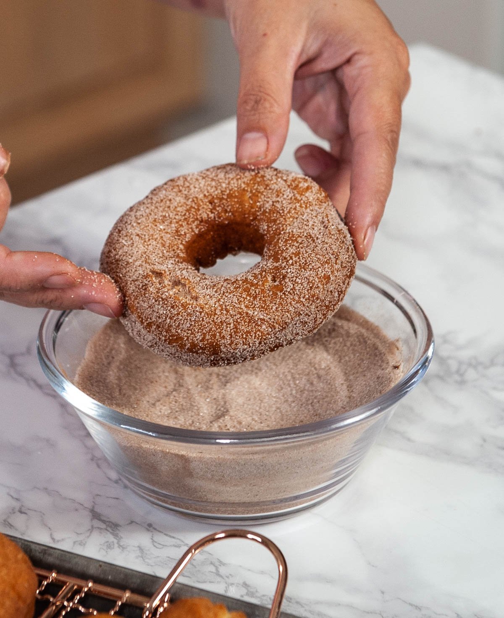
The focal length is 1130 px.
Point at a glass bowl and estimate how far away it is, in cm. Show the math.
Location: (241, 455)
Edges: (99, 442), (423, 374)
Size in pixels = sqrt((423 - 99)^2 + (442 - 374)^2) = 331 px
Real size ≈ 12.0 cm
Distance = focal length * real size / size in pixels = 1130 * 12.0 / 331 = 41.0 cm
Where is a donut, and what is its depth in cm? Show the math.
Location: (215, 234)
Edges: (117, 284), (350, 241)
Size in pixels = sqrt((350 - 117)^2 + (284 - 241)^2) = 237 px
Real size ≈ 9.0 cm
Distance = focal length * real size / size in pixels = 1130 * 9.0 / 237 = 42.9 cm
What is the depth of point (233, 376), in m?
0.457
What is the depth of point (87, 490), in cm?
44.1
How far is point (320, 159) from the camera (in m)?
0.584
